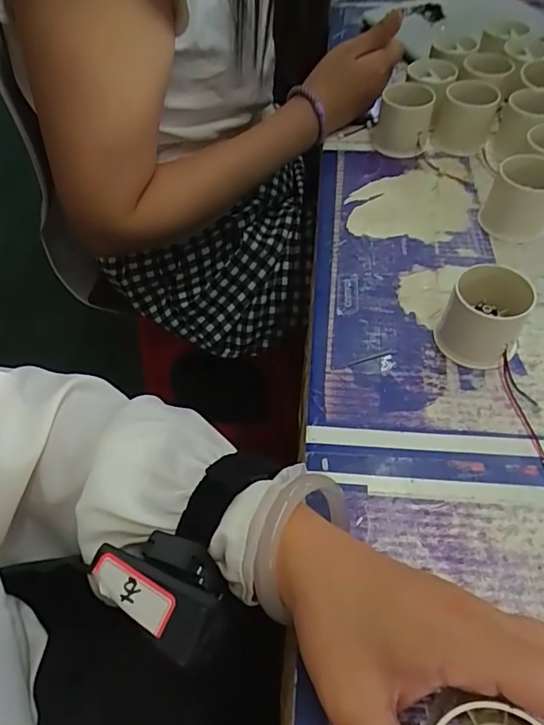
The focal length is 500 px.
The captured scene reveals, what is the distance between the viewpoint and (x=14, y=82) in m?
0.475

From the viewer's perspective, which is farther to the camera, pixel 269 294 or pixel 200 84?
pixel 269 294

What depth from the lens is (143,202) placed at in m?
0.482

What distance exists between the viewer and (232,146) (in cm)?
48.8

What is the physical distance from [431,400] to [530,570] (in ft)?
0.374

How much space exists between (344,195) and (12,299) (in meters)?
0.926

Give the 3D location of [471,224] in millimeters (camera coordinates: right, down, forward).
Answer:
(177, -122, 442)

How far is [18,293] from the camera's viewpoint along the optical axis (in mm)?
1115

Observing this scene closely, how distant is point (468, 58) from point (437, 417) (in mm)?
422

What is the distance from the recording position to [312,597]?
210 millimetres

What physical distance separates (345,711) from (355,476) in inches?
5.33

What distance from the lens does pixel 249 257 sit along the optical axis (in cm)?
58.3

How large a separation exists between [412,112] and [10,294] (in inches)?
38.18

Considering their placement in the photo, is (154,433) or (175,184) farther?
(175,184)

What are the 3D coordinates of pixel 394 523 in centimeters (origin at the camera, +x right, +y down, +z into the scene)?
(7.1, 9.3, 28.9)

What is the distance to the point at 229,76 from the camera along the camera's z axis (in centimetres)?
46.1

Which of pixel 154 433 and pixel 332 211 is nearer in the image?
pixel 154 433

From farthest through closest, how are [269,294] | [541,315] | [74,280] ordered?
[74,280] → [269,294] → [541,315]

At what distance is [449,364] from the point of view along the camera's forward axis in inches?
13.85

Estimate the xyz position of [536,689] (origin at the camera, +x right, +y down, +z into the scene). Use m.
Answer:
(0.089, 0.110, 0.168)

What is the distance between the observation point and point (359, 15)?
2.313ft

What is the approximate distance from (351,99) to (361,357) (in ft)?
1.007

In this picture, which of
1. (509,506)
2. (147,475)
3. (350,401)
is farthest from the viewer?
(350,401)
